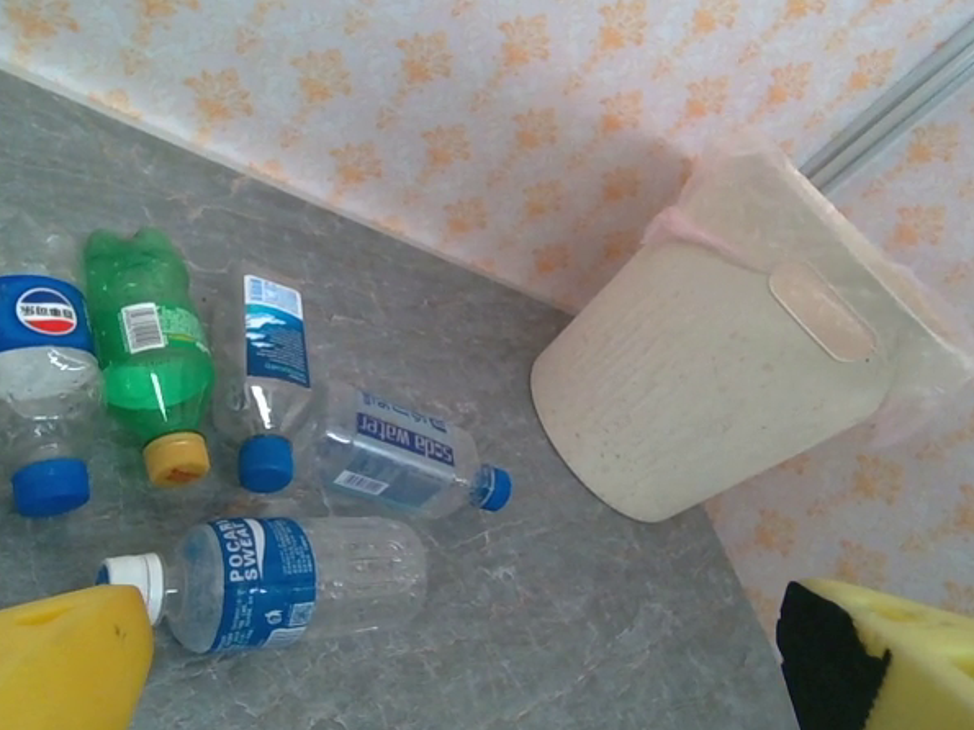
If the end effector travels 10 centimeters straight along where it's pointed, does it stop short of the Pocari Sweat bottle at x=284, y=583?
yes
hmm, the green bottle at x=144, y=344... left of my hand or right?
left
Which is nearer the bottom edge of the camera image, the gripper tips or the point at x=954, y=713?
the point at x=954, y=713
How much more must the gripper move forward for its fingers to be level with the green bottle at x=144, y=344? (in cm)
23.8 centimeters
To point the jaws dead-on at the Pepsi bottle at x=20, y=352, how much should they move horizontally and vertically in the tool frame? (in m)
left: 0.205 meters and down: 0.047 meters
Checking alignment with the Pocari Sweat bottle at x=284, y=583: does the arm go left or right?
left
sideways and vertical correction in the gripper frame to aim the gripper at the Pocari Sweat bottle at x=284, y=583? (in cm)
left: 8.2 centimeters and down: 14.4 centimeters
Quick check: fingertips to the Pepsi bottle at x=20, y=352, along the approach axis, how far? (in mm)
200 millimeters
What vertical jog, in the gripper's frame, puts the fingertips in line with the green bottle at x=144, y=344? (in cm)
down: 5.9 centimeters
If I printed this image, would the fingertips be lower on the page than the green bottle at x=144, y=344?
yes
